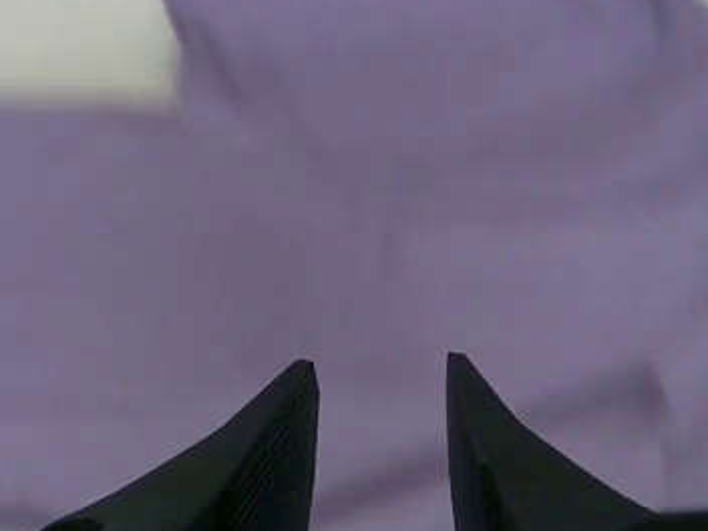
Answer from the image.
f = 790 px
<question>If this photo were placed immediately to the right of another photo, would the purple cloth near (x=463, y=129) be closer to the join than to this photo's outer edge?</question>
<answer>no</answer>
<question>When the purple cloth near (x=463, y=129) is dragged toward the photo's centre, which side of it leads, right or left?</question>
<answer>left</answer>
